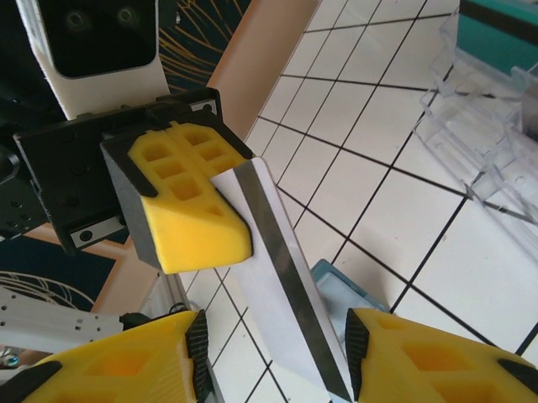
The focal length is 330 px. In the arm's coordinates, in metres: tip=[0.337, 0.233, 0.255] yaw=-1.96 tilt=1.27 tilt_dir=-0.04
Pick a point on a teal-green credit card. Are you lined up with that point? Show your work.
Teal-green credit card: pixel (504, 34)
Where the gripper would land if lowered vertically: (331, 341)
Gap right in the image ≈ 0.097 m
Gap up in the image ≈ 0.207 m
Image right, in the arm's axes = (cos(yaw), sin(yaw)) = (cos(-1.96), sin(-1.96)) = (-0.379, -0.925)
Image up, in the arm's axes = (-sin(yaw), cos(yaw)) = (0.925, -0.379)
Move = gap right * image right + gap up * image up = 0.097 * (-0.379, -0.925) + 0.207 * (0.925, -0.379) = (0.155, -0.168) m
New position = tip + move = (0.337, 0.233) + (0.155, -0.168) = (0.492, 0.065) m
Distance to move = sqrt(0.155^2 + (-0.168)^2) = 0.229 m
Lined up (within 0.02 m)? 0.229 >= 0.02, so no
